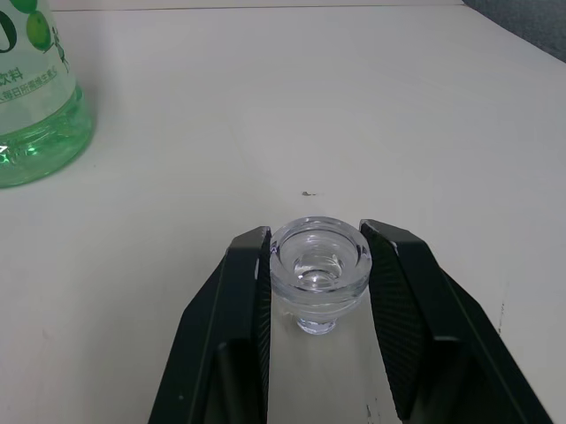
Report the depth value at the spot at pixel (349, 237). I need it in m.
0.091
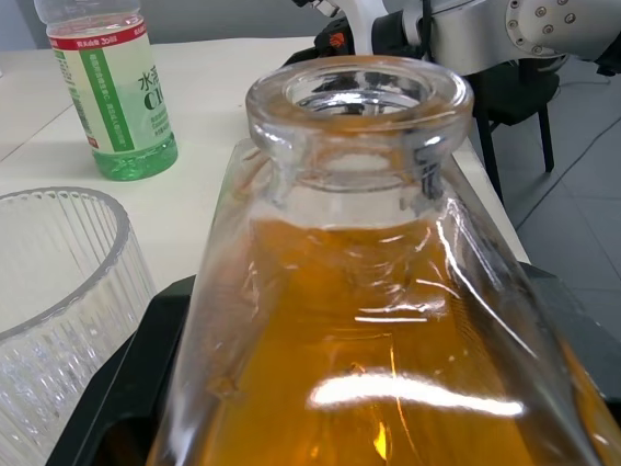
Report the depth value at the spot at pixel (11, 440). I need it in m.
0.114
